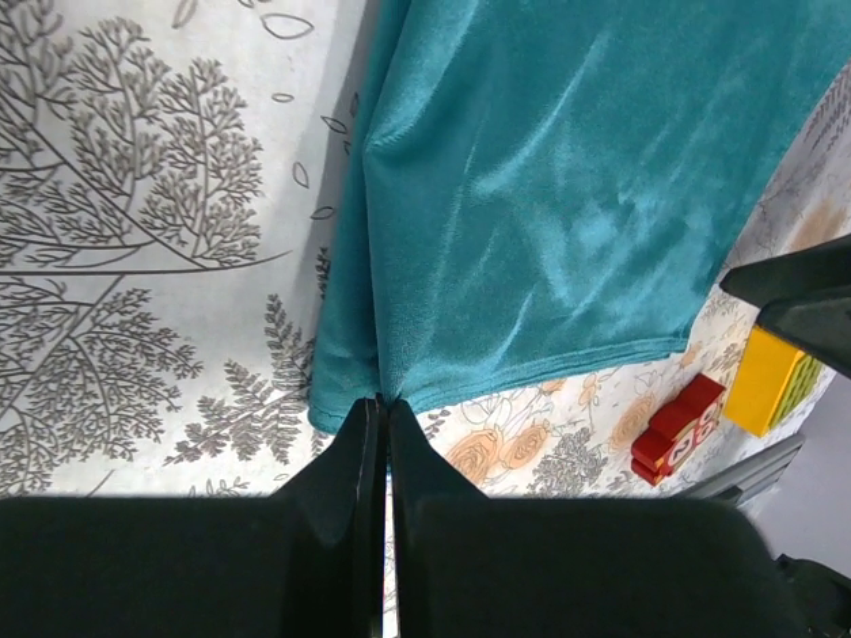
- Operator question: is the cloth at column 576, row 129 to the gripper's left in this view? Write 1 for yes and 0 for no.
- 0
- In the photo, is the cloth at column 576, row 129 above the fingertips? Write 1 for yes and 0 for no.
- 1
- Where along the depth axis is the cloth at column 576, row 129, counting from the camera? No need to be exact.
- 0.19m
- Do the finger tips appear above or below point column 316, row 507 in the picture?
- above
